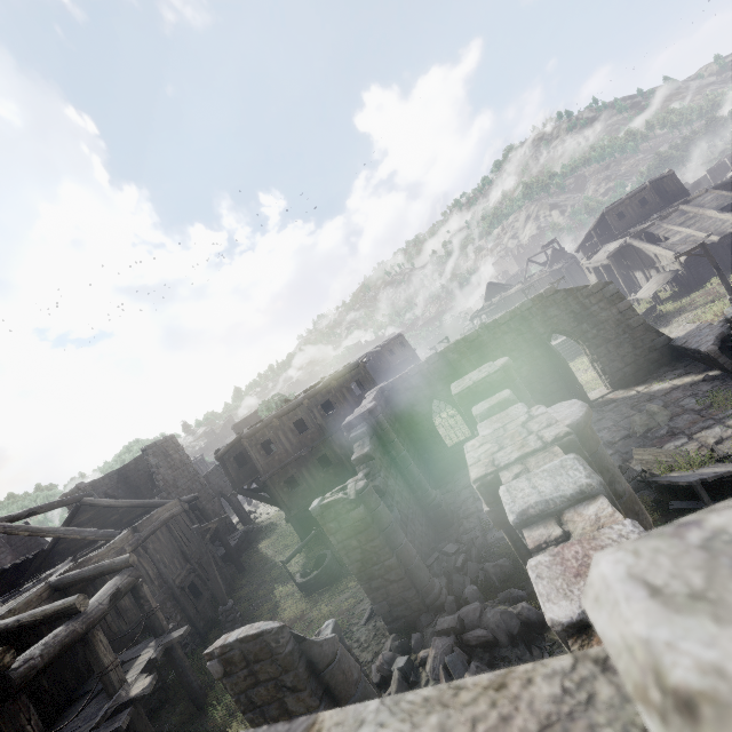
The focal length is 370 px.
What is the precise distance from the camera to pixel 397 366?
48125mm

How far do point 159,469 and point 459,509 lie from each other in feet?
76.3

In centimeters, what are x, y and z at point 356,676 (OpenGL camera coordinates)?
(-16, -499, -589)

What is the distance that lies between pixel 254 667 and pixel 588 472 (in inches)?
219

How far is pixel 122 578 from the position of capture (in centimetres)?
1109

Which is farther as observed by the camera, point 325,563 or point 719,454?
point 325,563

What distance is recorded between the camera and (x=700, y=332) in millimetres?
15281

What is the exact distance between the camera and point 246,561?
24891 millimetres

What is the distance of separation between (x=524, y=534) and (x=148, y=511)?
75.4 ft

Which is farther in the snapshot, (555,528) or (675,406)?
(675,406)

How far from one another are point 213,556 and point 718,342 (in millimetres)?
25687

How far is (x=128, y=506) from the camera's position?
20281mm

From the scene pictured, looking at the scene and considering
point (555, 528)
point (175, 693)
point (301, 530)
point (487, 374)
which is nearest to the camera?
point (555, 528)

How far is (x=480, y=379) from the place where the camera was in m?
8.78

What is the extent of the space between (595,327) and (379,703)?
2048cm

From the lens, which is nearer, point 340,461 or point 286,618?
point 286,618

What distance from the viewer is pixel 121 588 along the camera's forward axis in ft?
35.3

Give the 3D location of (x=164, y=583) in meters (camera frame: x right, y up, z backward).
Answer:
(-8.82, -9.52, -16.00)

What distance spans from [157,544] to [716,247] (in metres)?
42.8

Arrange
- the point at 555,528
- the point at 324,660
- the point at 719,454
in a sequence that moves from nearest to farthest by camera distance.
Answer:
the point at 555,528 → the point at 324,660 → the point at 719,454

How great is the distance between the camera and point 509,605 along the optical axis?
9.11m

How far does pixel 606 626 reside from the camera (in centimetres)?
27

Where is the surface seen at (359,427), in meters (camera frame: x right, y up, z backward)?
(-0.26, -2.52, -15.10)
